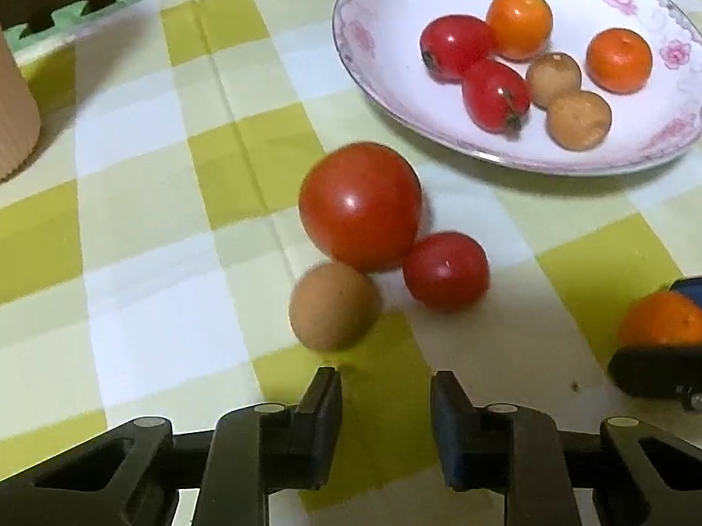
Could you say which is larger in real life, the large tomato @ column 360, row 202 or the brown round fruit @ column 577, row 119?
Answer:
The large tomato
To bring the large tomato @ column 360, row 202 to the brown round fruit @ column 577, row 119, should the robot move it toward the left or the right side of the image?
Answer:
Right
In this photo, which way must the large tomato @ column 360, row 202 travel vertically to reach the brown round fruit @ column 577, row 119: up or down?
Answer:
Up
